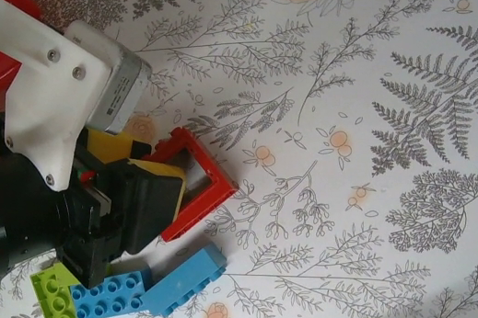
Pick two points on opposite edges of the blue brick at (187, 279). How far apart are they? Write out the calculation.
Physical size ~ 6.8 cm
Edge pixels: (148, 310), (221, 254)
Size in the image = sqrt((221 - 148)**2 + (310 - 254)**2) = 92 px
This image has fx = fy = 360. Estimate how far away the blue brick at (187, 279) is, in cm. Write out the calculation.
Distance = focal length * physical size / size in the image = 360 * 6.8 / 92 = 26.6 cm
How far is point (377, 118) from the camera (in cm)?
26.4
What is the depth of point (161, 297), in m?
0.265
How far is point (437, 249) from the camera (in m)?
0.259
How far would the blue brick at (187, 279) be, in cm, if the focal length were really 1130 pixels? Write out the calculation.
Distance = focal length * physical size / size in the image = 1130 * 6.8 / 92 = 83.5 cm
